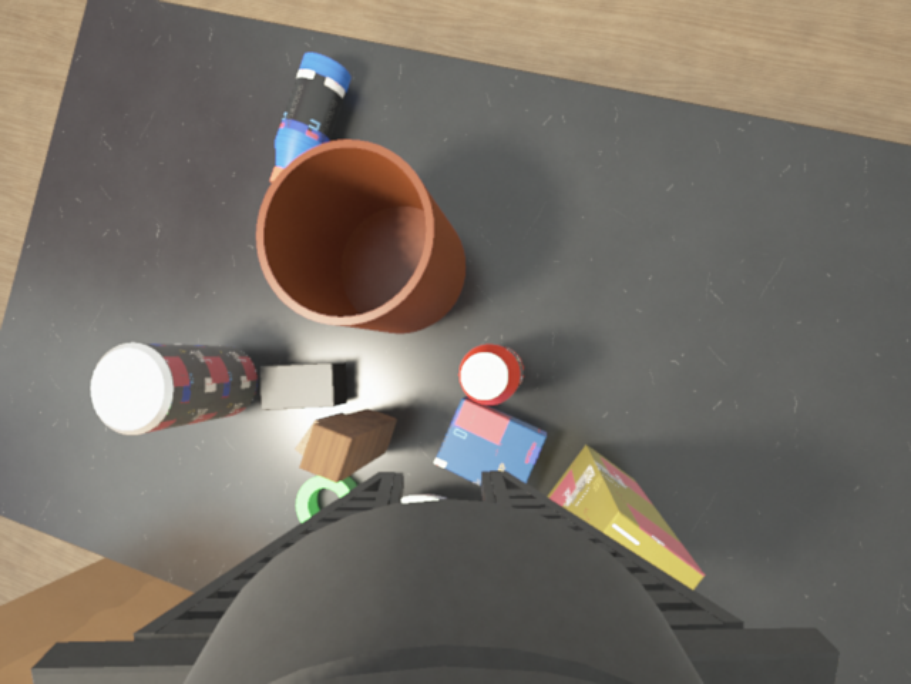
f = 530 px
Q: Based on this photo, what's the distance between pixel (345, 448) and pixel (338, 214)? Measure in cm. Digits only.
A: 19
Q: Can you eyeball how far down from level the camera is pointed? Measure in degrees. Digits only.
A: 81
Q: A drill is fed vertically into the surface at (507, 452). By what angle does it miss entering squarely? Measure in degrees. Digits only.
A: 0
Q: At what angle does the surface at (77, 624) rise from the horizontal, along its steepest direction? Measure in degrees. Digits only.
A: 90
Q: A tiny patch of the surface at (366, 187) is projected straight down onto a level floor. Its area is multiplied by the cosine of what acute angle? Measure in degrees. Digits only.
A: 90
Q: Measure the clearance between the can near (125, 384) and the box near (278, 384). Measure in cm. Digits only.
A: 2
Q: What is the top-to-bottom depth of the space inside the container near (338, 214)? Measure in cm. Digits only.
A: 14
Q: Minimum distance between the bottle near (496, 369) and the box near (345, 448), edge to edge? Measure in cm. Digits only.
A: 8
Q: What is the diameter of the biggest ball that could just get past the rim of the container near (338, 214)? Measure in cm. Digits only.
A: 11
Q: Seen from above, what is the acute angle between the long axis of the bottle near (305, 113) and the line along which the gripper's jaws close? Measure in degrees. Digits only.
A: 70
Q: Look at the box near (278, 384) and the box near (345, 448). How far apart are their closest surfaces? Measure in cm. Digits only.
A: 2
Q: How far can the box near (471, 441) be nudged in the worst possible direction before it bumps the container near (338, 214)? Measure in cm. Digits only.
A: 7
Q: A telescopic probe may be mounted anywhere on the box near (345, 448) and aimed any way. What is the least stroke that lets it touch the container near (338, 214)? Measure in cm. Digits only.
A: 7
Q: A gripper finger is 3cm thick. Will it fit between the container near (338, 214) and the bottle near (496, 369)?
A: yes
